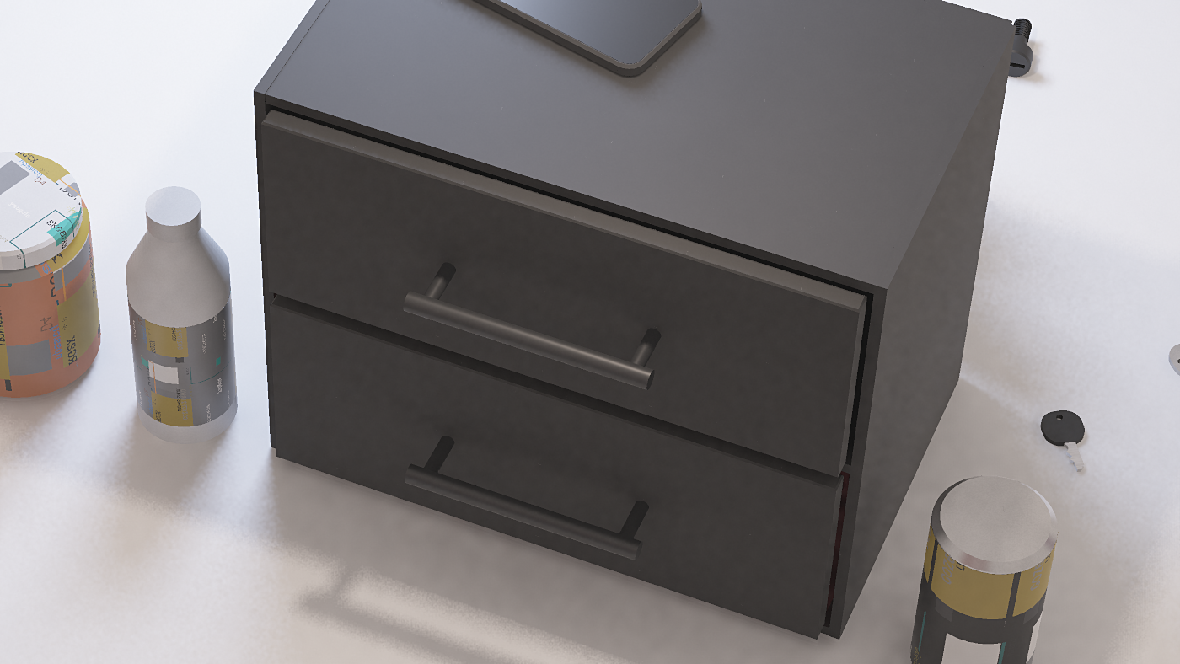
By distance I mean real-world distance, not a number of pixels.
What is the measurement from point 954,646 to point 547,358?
26.5 centimetres

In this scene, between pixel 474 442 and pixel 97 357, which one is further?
pixel 97 357

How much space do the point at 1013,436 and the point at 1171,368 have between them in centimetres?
11.2

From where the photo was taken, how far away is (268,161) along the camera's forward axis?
6.108 feet

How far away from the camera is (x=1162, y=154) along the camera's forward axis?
7.341 ft

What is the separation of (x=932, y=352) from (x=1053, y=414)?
0.142m

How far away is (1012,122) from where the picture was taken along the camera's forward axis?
225.2cm

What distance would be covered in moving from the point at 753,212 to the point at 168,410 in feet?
1.337

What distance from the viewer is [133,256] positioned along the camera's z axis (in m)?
1.977

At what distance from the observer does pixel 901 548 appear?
2.016 meters

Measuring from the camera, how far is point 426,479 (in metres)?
1.940

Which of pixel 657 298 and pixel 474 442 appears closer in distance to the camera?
pixel 657 298

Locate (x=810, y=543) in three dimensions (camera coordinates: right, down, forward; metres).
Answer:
(0.117, 0.112, 1.905)

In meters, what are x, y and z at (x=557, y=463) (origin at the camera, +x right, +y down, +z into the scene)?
(-0.017, 0.071, 1.942)

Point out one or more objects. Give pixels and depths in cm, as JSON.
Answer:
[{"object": "bolt", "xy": [1021, 49], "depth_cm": 226.6}, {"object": "key", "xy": [1064, 433], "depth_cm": 207.4}]

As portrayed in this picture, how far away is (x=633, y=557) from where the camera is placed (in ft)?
6.277

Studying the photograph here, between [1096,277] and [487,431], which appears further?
[1096,277]

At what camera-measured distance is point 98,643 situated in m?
1.952
